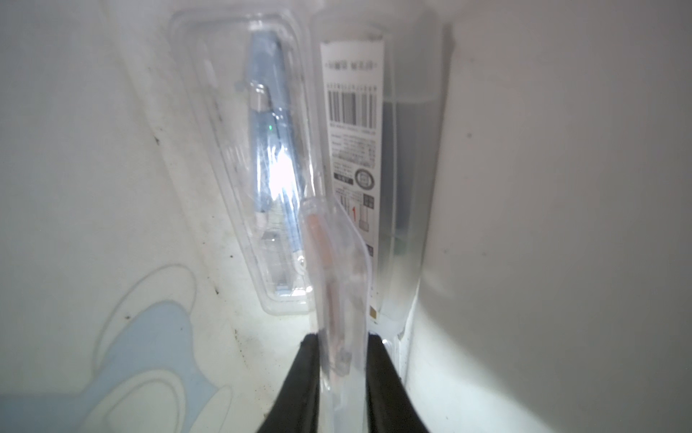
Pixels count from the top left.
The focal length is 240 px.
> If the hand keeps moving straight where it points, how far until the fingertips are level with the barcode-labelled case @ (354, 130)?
25 millimeters
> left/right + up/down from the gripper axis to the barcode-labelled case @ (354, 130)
right: 3 millimeters and up: 74 millimeters
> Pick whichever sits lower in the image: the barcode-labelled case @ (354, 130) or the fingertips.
the fingertips
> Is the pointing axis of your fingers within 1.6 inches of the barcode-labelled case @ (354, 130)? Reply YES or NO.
NO
